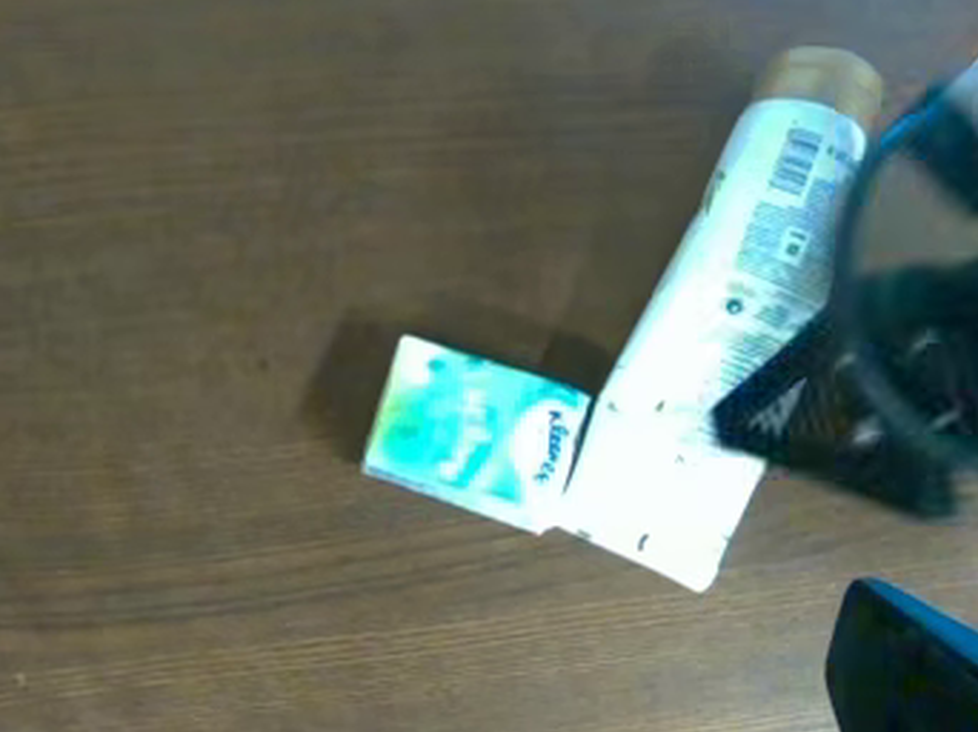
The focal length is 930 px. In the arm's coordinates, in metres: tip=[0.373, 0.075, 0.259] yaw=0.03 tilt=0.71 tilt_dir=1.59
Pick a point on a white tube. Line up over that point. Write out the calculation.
White tube: pixel (742, 264)
Going straight down, the gripper lands at: (368, 577)
Error right in the image ≈ 0.139 m
Error up in the image ≈ 0.115 m
Image right, in the arm's axes = (cos(yaw), sin(yaw)) = (cos(0.03), sin(0.03)) = (1.000, 0.030)
Image up, in the arm's axes = (-sin(yaw), cos(yaw)) = (-0.030, 1.000)
Move = error right · image right + error up · image up = 0.139 · (1.000, 0.030) + 0.115 · (-0.030, 1.000) = (0.136, 0.119) m
Goal = tip + move = (0.373, 0.075) + (0.136, 0.119) = (0.509, 0.194) m
Distance to move = √(0.136² + 0.119²) = 0.181 m
Lined up to begin with (within 0.02 m)? 0.181 ≥ 0.02, so no
